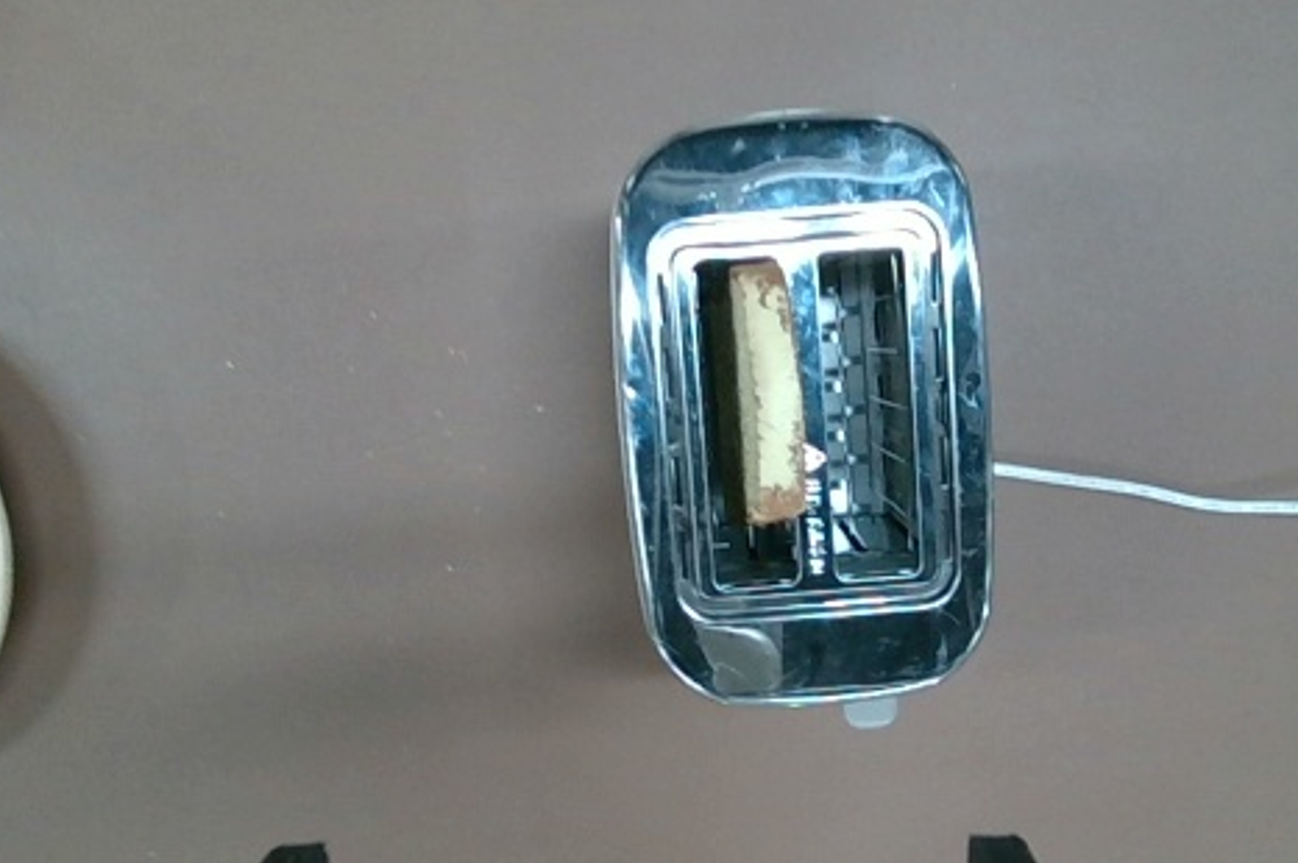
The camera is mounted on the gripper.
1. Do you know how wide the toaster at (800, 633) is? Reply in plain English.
Roughly 15.6 centimeters.
